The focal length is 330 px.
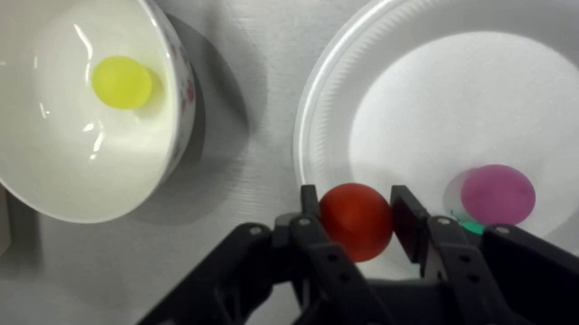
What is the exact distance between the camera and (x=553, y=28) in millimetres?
184

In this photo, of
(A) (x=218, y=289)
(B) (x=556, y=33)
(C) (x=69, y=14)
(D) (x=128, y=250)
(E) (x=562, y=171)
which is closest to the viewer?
(A) (x=218, y=289)

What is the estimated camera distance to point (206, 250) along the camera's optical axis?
311 mm

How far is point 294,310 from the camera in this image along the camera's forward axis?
0.991 feet

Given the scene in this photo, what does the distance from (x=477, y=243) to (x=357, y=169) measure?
13.3 cm

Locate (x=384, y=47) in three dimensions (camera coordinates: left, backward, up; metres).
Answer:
(-0.060, -0.213, 0.075)

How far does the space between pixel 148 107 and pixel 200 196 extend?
0.087m

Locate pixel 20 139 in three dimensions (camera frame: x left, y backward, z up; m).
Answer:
(0.215, -0.265, 0.019)

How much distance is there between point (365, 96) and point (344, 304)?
0.182 m

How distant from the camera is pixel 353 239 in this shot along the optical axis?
15.0 centimetres

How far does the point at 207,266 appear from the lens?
10.0cm

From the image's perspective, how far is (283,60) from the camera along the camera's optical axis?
248 mm

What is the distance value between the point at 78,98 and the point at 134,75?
7.5cm

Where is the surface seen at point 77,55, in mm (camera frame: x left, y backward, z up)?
(174, -271, 88)

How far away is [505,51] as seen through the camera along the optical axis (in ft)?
0.675

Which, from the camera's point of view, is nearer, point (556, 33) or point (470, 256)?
point (470, 256)

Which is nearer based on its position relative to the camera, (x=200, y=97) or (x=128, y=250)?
(x=200, y=97)

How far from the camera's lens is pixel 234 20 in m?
0.250

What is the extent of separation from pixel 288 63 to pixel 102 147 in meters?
0.175

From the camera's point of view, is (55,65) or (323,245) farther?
(55,65)

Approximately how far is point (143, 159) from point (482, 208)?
253 millimetres

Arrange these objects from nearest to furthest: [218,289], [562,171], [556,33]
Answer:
1. [218,289]
2. [556,33]
3. [562,171]

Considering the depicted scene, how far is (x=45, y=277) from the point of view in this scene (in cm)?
37.3
